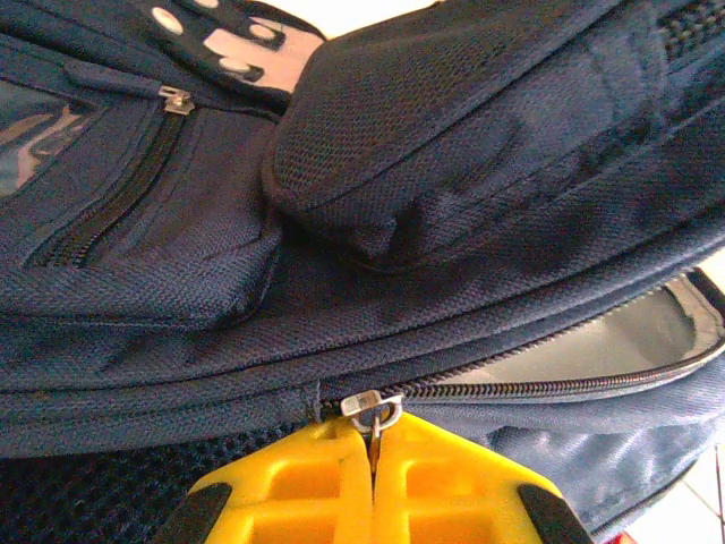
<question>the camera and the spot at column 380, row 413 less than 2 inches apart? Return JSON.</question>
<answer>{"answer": false}</answer>
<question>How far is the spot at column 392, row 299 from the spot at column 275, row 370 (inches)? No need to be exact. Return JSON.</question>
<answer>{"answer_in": 1}</answer>
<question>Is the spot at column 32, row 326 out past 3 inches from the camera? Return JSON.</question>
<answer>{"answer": true}</answer>
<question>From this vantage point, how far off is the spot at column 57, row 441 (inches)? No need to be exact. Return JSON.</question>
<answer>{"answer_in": 4}</answer>
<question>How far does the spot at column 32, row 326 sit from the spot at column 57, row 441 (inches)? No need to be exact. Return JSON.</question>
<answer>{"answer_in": 1}</answer>
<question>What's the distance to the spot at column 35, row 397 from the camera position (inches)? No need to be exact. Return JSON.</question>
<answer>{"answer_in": 4}</answer>
